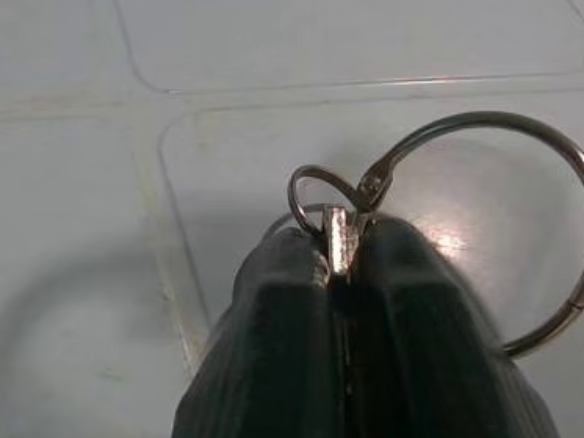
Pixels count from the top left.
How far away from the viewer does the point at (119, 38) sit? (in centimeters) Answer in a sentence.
The range from the camera to the point at (119, 38) is 13.3 centimeters.

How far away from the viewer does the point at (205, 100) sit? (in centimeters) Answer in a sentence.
The range from the camera to the point at (205, 100) is 12.6 centimeters.

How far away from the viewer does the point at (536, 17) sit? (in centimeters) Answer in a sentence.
The range from the camera to the point at (536, 17) is 15.4 centimeters.

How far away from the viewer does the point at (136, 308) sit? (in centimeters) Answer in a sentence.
The range from the camera to the point at (136, 308) is 10.1 centimeters.

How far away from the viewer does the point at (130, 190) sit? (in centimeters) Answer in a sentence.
The range from the camera to the point at (130, 190) is 11.3 centimeters.

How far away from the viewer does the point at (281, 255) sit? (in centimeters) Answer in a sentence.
The range from the camera to the point at (281, 255) is 9.5 centimeters.

